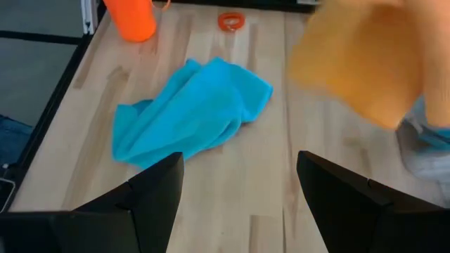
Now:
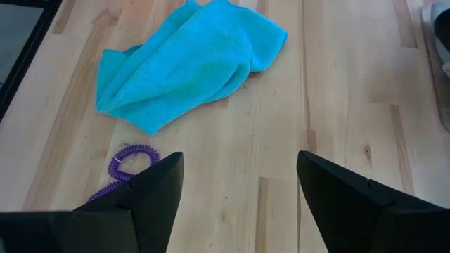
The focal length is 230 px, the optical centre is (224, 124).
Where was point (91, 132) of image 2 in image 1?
[106, 176]
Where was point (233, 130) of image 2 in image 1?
[228, 173]
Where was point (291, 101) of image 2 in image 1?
[276, 147]
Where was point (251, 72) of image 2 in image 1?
[242, 123]
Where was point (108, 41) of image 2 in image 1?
[121, 95]
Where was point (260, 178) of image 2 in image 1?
[251, 215]
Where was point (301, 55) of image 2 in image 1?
[284, 106]
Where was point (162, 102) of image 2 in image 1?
[168, 151]
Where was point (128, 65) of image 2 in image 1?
[140, 121]
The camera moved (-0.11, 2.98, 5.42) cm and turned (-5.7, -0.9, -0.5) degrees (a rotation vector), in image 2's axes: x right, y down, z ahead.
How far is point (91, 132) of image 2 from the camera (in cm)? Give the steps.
Match in image 1: (106, 176)
Lens distortion: small
With the camera's turn undone = (106, 176) rotated by (5.7, 0.9, 0.5) degrees = (112, 151)
Parallax in x = 112 - 91 = 21 px
Pixels from centre = 112 - 224 = -112 px
Depth = (focal length * move right - pixels from centre * move ahead) / parallax = (230 * (-0.11) - (-112) * 5.42) / 21 = (-25.3 - (-607.04)) / 21 = 581.74 / 21 = 27.7 cm
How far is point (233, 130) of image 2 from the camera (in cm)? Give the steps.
Match in image 1: (228, 173)
Lens distortion: small
With the camera's turn undone = (228, 173) rotated by (5.7, 0.9, 0.5) degrees = (231, 150)
Parallax in y = 150 - 130 = 20 px
Pixels from centre = 150 - 124 = 26 px
Depth = (focal length * move down - pixels from centre * move ahead) / parallax = (230 * 2.98 - 26 * 5.42) / 20 = (685.4 - 140.92) / 20 = 544.48 / 20 = 27.2 cm
